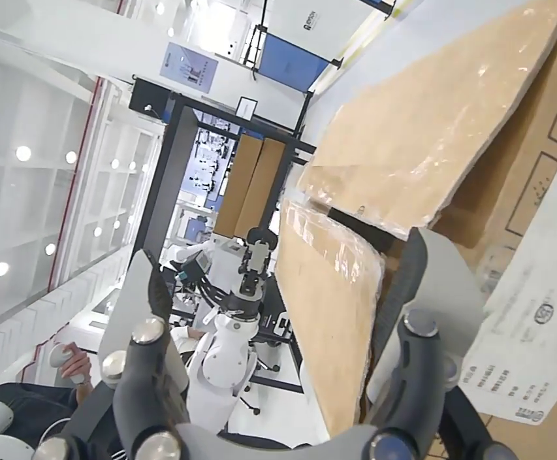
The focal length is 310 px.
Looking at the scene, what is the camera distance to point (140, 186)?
597.9 centimetres

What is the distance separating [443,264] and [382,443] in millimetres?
56

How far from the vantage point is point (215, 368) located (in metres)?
0.501

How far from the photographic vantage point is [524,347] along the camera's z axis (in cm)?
14.0

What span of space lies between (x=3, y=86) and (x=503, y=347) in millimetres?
5182

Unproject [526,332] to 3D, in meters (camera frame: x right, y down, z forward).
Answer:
(0.114, 0.048, 0.138)

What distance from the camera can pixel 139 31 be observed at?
3.325m

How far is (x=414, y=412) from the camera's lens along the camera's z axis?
0.065 meters

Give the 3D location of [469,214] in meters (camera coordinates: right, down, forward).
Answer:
(0.082, -0.006, 0.131)

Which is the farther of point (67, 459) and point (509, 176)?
point (509, 176)

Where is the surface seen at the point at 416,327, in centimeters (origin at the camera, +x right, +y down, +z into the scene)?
(3.6, 2.6, 8.1)

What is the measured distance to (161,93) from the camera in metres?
3.528

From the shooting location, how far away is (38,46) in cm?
337.8

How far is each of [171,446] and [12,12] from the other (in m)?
4.873

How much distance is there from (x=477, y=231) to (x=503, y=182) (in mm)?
22

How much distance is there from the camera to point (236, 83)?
3.417 meters

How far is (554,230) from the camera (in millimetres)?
125

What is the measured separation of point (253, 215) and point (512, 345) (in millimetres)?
782

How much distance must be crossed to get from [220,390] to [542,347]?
1.539 feet

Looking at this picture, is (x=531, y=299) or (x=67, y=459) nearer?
(x=67, y=459)
